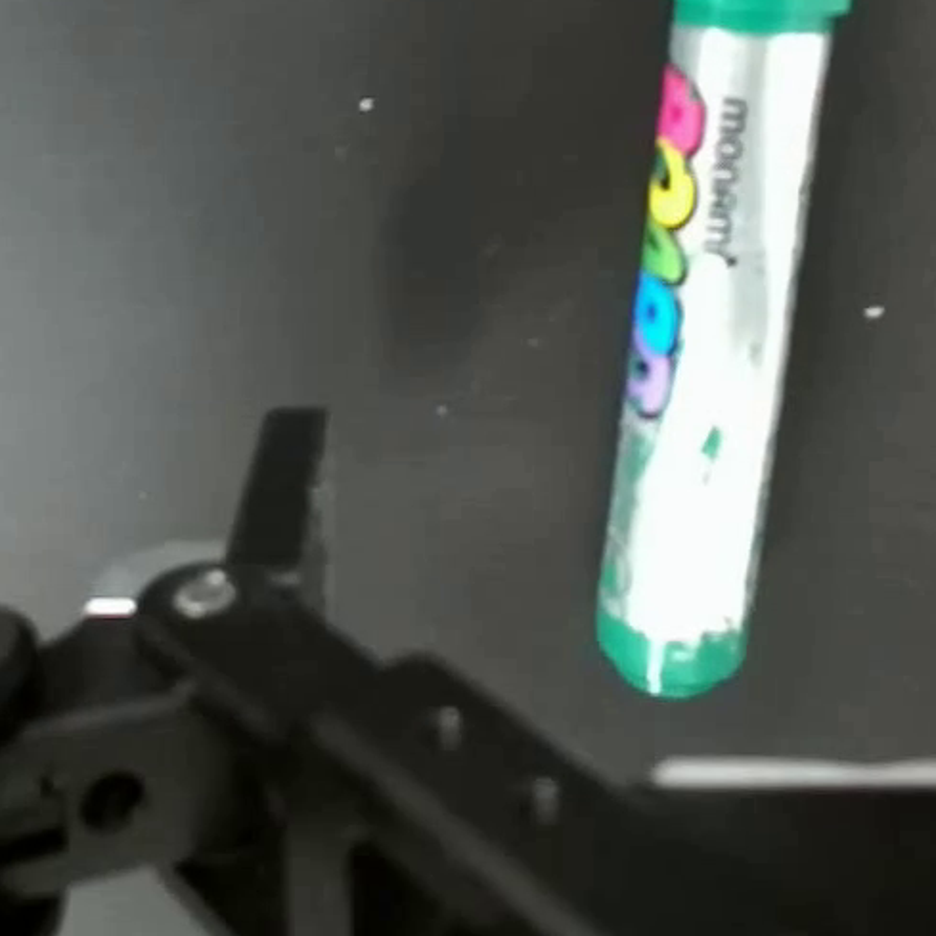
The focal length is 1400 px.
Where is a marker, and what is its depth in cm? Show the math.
Pixel: (737, 198)
Edge pixels: (652, 178), (808, 198)
Apparent size = sqrt((808 - 652)^2 + (198 - 178)^2) = 157 px
Physical size ≈ 1.7 cm
Distance from the camera = focal length * physical size / apparent size = 1400 * 1.7 / 157 = 15.2 cm
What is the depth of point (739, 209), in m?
0.152
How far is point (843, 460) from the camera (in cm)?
18.7
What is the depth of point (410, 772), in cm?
8.8
